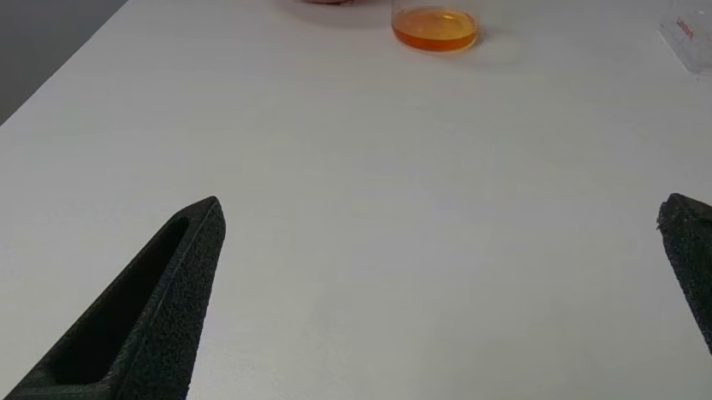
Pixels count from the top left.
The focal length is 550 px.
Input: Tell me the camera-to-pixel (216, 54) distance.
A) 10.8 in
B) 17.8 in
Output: B
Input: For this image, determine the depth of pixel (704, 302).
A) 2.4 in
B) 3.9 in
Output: B
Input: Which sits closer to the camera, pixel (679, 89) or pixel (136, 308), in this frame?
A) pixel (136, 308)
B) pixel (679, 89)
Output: A
